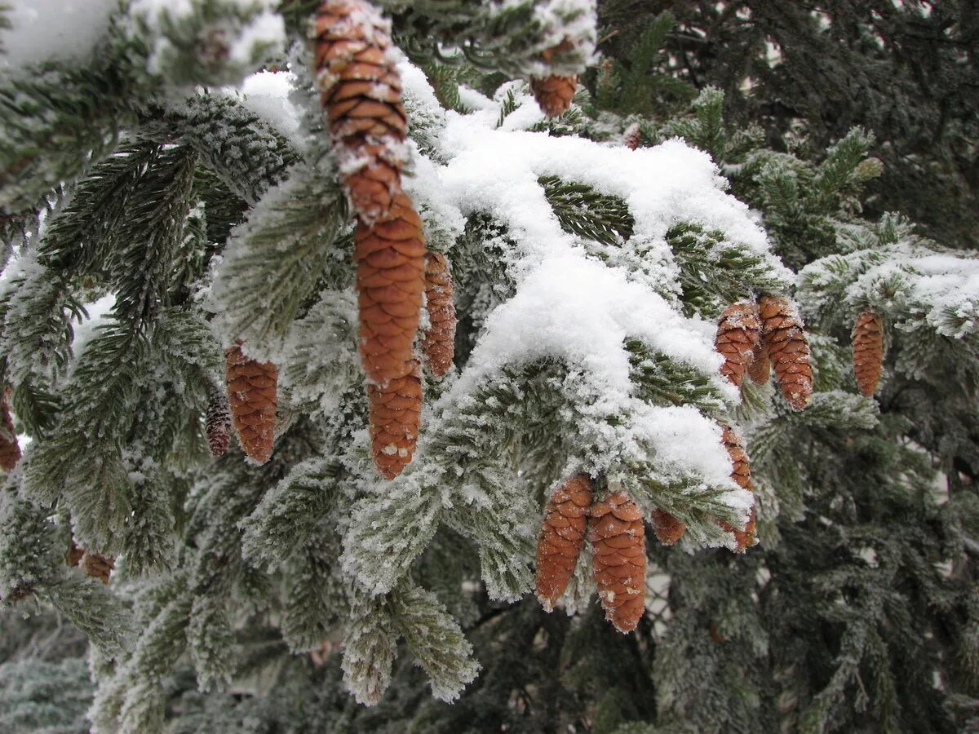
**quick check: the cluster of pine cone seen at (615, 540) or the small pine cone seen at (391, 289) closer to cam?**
The small pine cone

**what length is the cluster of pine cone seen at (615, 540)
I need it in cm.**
12.6 cm

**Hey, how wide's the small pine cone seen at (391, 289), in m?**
0.029 m

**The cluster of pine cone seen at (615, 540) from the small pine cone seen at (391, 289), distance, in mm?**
185 mm

